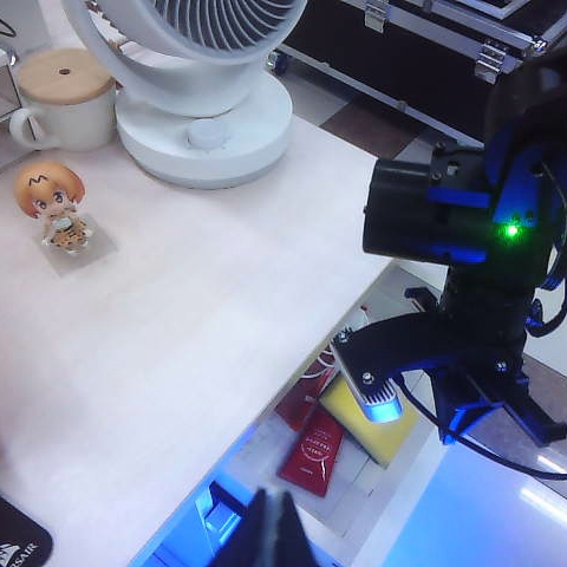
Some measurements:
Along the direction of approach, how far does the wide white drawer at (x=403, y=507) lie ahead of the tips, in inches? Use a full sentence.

The axial distance from the jaws to the wide white drawer at (x=403, y=507) is 9.4 in.

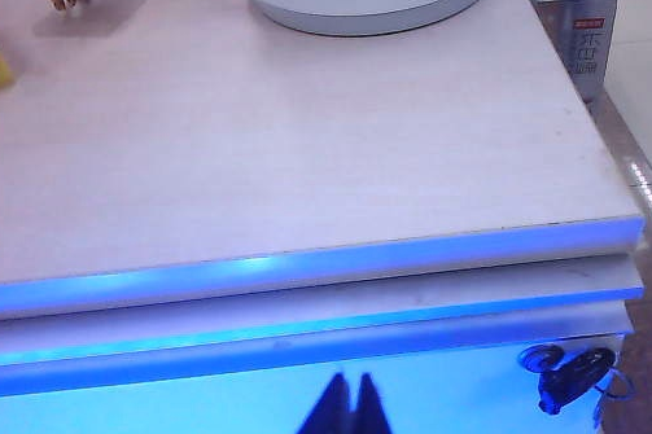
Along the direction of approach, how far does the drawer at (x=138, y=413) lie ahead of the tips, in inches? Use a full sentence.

The axial distance from the jaws to the drawer at (x=138, y=413) is 4.9 in.

